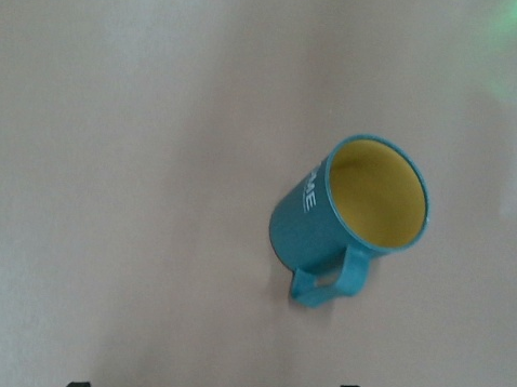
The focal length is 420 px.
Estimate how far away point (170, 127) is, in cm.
33.2
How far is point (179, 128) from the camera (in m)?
0.335
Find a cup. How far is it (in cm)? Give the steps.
Pixel: (359, 208)
Edges: (293, 275), (410, 160)
Apparent size = √((410 - 293)² + (275 - 160)²) = 164 px
Physical size ≈ 11.7 cm
Distance = focal length · physical size / apparent size = 420 · 11.7 / 164 = 30.0 cm
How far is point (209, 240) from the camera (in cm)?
31.5
